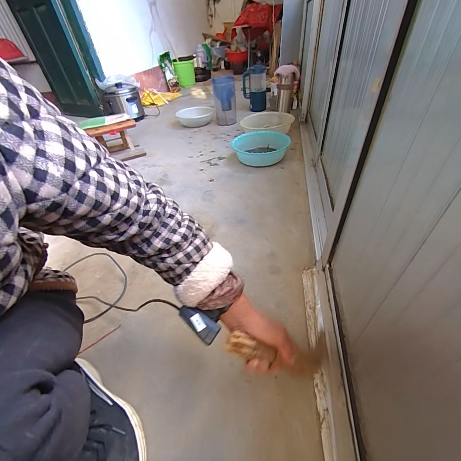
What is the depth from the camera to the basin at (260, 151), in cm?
110.5
